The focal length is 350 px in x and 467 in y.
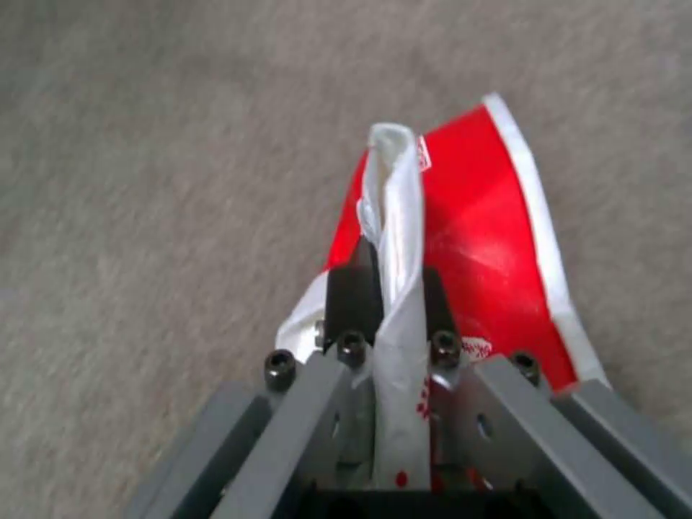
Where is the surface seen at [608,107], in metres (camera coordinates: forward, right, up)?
(0.165, 0.124, 0.054)

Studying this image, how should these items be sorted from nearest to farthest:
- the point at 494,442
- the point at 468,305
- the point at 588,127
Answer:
the point at 494,442, the point at 468,305, the point at 588,127

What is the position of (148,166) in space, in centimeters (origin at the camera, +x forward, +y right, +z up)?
(16.9, -9.5, 3.4)

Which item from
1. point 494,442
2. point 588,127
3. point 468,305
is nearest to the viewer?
point 494,442

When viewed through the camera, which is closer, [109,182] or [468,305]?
[468,305]

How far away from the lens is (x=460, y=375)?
0.297 feet

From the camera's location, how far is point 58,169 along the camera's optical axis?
16.9 centimetres

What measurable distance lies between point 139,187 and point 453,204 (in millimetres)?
143

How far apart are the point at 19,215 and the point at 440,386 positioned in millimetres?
193

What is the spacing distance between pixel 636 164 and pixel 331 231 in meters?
0.139

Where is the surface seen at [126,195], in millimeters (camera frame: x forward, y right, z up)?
(165, -103, 22)

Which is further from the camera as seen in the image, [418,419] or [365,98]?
[365,98]

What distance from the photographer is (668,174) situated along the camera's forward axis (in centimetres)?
15.3

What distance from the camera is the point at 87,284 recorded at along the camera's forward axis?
0.153m

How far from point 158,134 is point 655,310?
226 millimetres

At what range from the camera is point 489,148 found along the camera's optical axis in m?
0.149

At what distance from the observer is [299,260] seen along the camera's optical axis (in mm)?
156

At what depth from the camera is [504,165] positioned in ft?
0.478

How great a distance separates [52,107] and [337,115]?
0.146 m

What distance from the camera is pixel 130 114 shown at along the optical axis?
17.7 centimetres

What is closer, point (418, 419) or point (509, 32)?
point (418, 419)

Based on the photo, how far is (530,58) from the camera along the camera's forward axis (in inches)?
6.92

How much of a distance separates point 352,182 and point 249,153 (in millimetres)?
52
